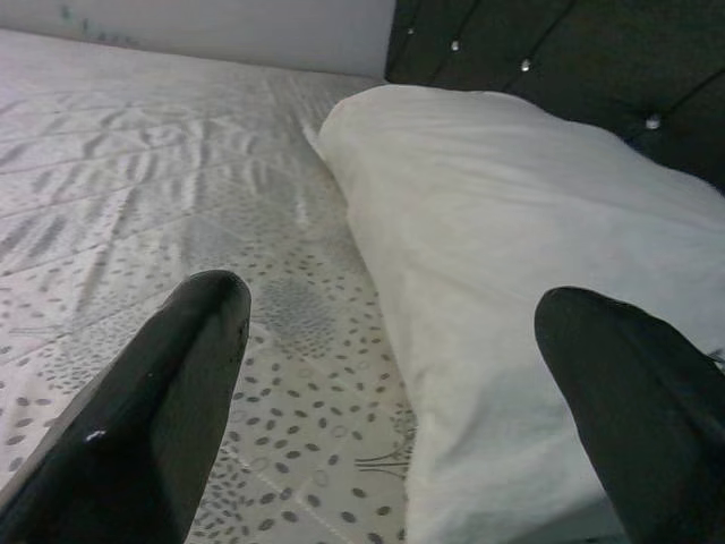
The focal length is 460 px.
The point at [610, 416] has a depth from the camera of 0.078 m.
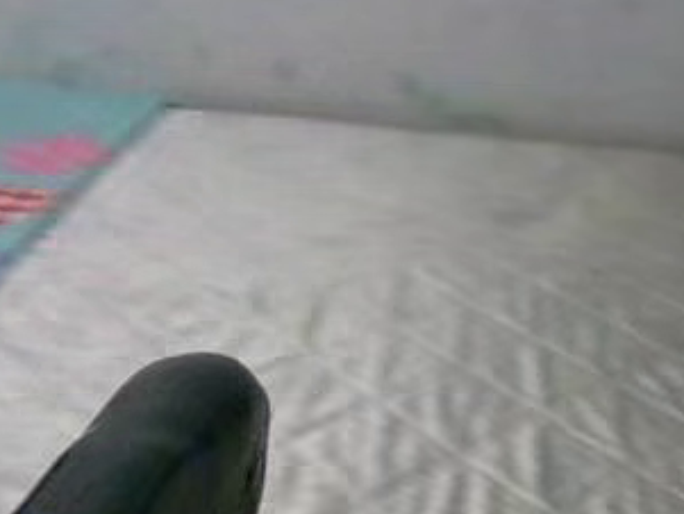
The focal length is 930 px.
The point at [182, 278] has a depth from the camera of 0.953 m.
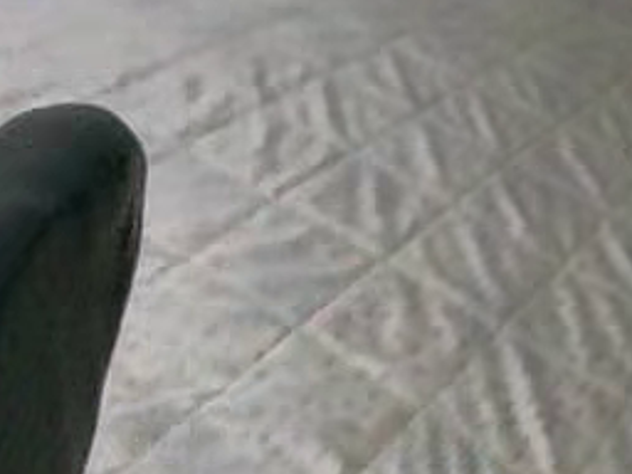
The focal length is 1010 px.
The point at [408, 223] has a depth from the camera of 0.740 m.
